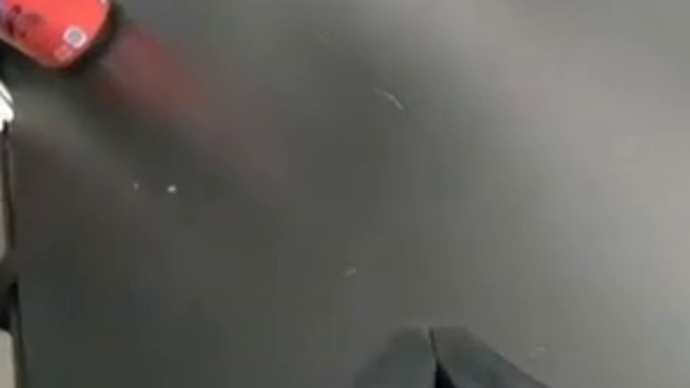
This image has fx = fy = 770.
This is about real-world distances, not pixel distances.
Measure how far the spot at x=286, y=109 and the spot at x=521, y=226 are from each other.
The distance is about 149 millimetres.
between the spot at x=498, y=292 and the spot at x=128, y=71 which is further from camera
The spot at x=128, y=71 sits farther back.
Next, the distance between the spot at x=455, y=132 and the spot at x=151, y=252.
170 millimetres
